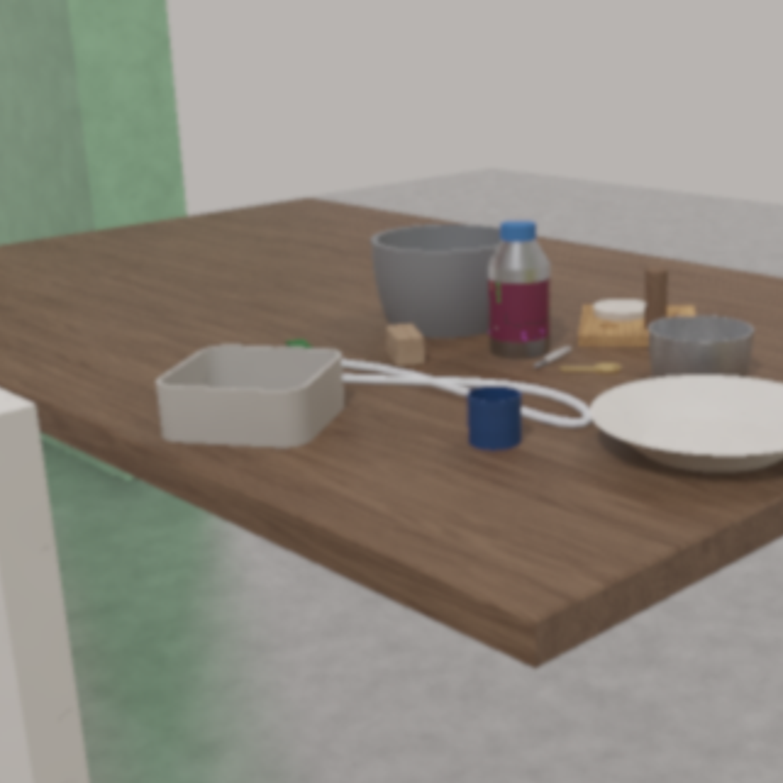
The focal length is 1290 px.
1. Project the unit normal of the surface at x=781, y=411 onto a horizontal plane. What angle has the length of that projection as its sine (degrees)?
About 32°
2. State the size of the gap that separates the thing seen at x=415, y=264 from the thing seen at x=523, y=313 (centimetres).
About 3 centimetres
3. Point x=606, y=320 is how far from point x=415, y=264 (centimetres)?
About 18 centimetres
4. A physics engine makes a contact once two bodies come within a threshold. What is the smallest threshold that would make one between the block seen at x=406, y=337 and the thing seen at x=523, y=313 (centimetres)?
About 6 centimetres
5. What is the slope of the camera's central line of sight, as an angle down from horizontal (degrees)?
About 17°
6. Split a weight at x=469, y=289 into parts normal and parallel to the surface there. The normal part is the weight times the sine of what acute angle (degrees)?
About 7°
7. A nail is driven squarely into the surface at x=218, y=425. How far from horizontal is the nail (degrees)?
About 0°
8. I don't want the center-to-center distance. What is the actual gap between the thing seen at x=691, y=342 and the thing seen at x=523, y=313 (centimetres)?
About 10 centimetres
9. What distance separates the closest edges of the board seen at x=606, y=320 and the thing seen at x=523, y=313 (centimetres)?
About 3 centimetres
